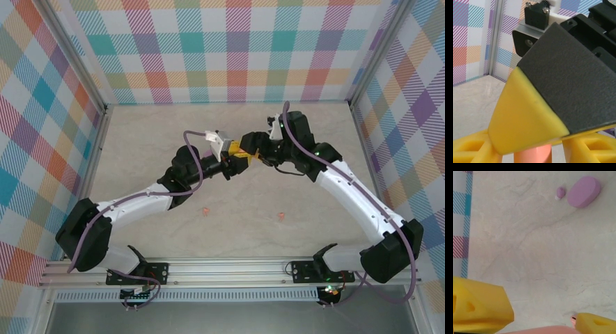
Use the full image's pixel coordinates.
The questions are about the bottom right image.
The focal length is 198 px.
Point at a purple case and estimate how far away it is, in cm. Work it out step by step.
Location: (584, 191)
Edges: (575, 183), (592, 201)
Size in the image = √((592 − 575)² + (201 − 183)²) = 25 px
Actual size ≈ 4.5 cm
Distance from the camera = focal length × actual size ÷ size in the image = 198 × 4.5 ÷ 25 = 35.6 cm
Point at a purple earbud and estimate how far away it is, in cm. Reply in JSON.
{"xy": [560, 192], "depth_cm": 39.8}
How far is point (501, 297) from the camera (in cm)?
11.2
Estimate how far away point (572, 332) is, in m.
0.071
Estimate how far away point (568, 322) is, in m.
0.382
